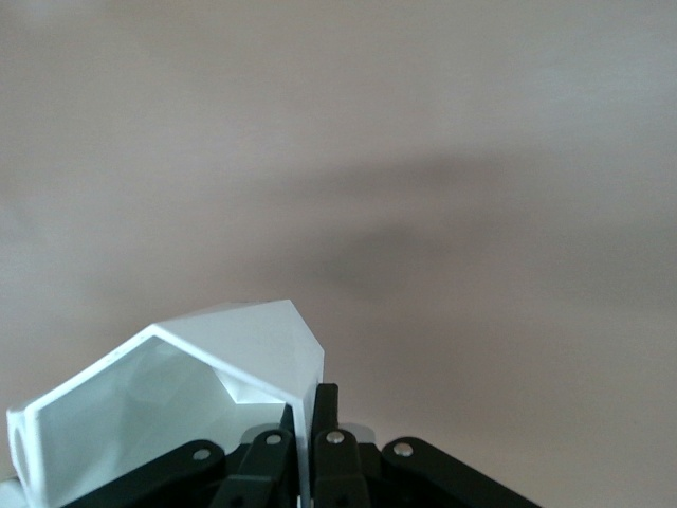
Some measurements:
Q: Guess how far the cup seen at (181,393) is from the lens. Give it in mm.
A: 173 millimeters
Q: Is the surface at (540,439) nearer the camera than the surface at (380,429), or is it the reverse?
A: The surface at (540,439)
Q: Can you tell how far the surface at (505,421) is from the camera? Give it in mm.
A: 405 millimeters
